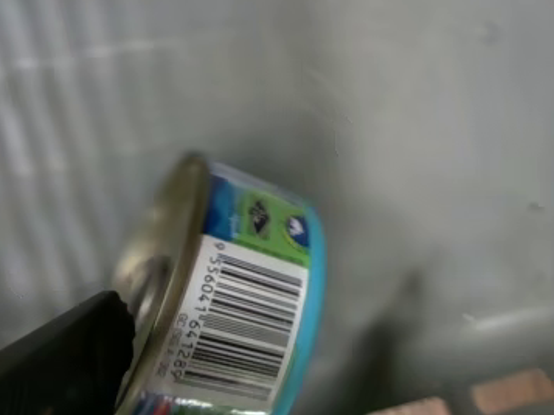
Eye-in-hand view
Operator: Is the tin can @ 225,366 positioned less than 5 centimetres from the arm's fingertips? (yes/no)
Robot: Yes.
